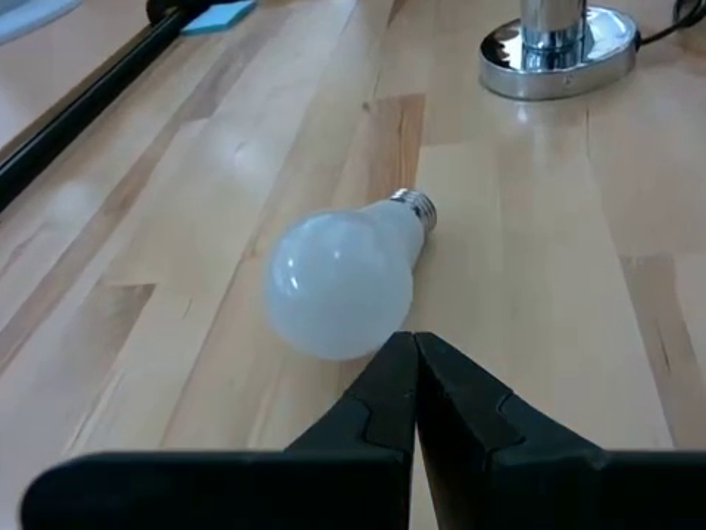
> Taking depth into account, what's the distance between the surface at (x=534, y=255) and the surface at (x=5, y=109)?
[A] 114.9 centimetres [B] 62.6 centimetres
[B] 62.6 centimetres
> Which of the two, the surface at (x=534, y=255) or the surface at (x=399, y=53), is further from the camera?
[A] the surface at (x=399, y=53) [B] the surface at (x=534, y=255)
[A] the surface at (x=399, y=53)
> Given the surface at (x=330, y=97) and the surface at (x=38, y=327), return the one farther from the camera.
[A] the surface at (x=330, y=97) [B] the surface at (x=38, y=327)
[A] the surface at (x=330, y=97)
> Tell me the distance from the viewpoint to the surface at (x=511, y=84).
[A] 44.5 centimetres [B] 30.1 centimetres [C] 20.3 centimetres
[B] 30.1 centimetres
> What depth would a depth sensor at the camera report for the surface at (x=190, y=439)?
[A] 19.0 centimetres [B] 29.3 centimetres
[A] 19.0 centimetres
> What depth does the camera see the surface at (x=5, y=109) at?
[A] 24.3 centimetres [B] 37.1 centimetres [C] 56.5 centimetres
[C] 56.5 centimetres
